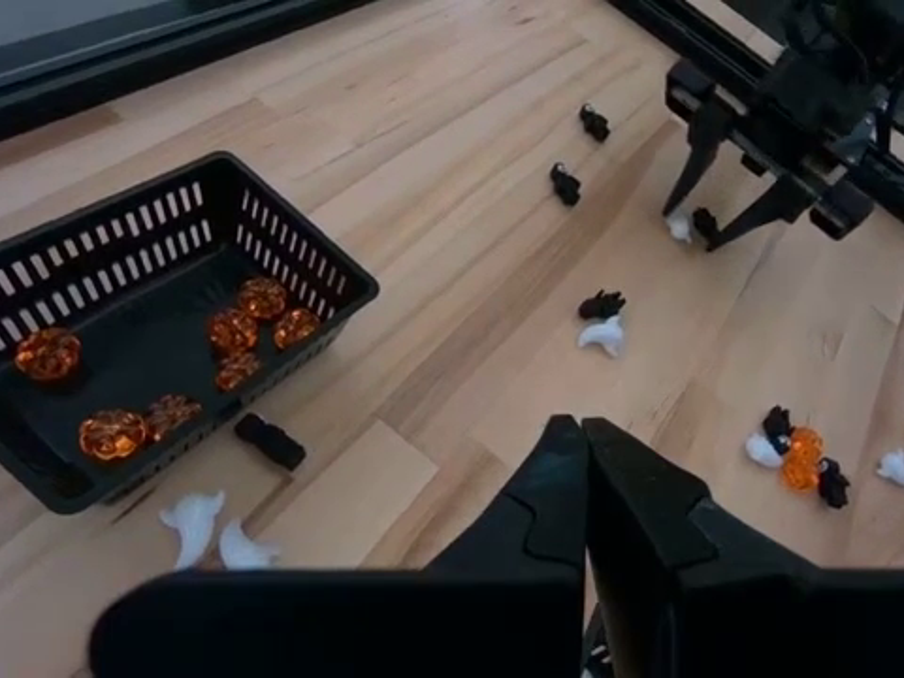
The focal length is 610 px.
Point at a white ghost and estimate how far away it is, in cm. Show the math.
Location: (189, 518)
Endpoints: (188, 496), (205, 548)
Apparent size = √((205 − 188)² + (548 − 496)²) = 55 px
Real size ≈ 2.4 cm
Distance from the camera = focal length × real size ÷ apparent size = 610 × 2.4 ÷ 55 = 26.6 cm
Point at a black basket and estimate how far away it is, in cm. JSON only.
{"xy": [127, 272], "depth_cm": 29.5}
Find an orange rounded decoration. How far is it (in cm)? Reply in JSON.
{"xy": [48, 351], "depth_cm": 26.9}
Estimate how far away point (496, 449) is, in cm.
33.5
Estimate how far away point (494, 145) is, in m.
0.466
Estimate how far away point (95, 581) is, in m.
0.241
